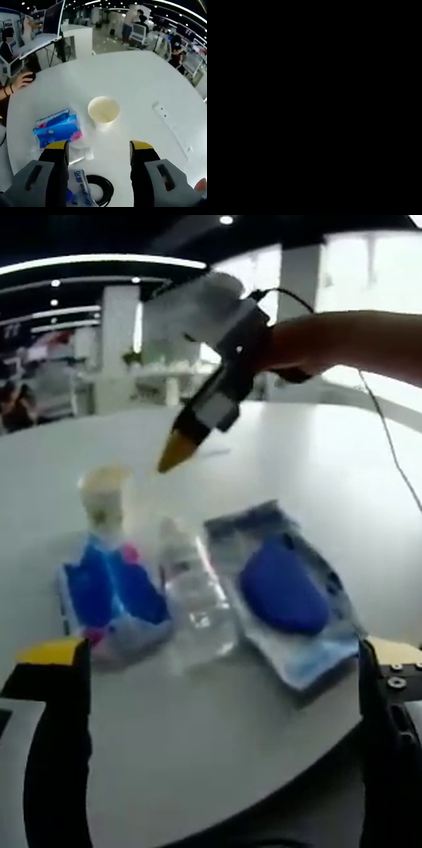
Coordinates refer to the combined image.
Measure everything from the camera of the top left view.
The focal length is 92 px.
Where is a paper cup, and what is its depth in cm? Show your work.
Location: (104, 109)
Endpoints: (88, 109), (119, 109)
Span in the image = 119 - 88 = 31 px
Real span ≈ 7.1 cm
Distance from the camera = focal length × real span / span in the image = 92 × 7.1 / 31 = 21.1 cm
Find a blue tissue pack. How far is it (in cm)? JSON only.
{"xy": [56, 131], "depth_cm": 22.1}
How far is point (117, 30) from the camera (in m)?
2.969
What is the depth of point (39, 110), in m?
0.278
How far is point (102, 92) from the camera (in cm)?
34.0
